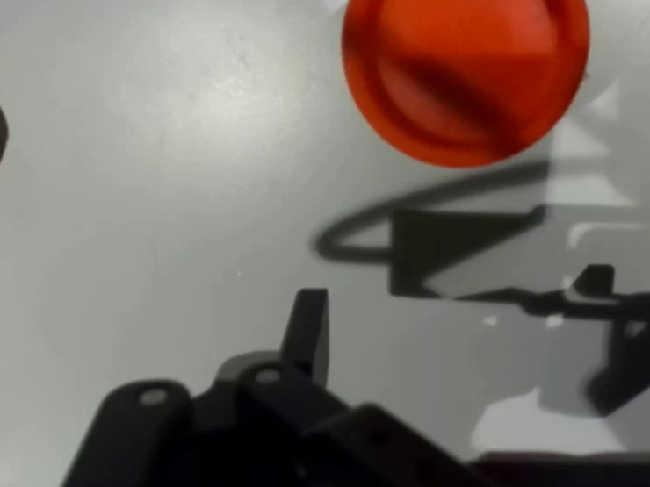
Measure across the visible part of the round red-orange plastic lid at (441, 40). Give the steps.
Real size ≈ 5.1 cm
Opposite edges: (341, 40), (589, 40)
Apparent size = 589 - 341 = 248 px
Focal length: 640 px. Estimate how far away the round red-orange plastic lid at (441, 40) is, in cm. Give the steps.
Distance = focal length × real size / apparent size = 640 × 5.1 / 248 = 13.2 cm
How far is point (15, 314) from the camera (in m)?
0.227
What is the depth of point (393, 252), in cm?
20.5
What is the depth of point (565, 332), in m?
0.206
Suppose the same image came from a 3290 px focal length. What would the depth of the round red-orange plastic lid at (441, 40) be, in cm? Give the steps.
Distance = focal length × real size / apparent size = 3290 × 5.1 / 248 = 67.7 cm
